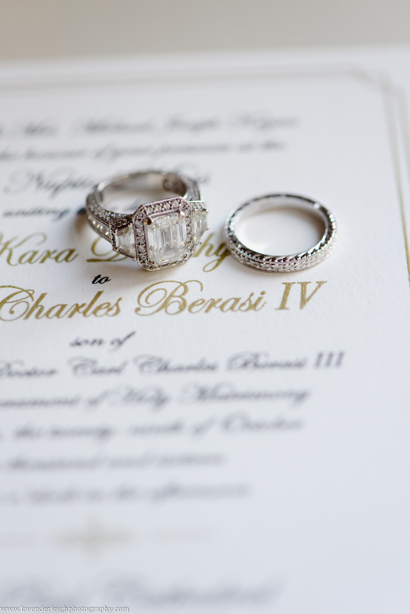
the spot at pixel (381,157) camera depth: 0.169 meters
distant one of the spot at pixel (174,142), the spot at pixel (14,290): the spot at pixel (174,142)
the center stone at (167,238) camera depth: 0.149 meters
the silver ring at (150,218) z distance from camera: 0.146 meters
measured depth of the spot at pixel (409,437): 0.130 meters
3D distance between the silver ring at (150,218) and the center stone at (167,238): 0.005 meters
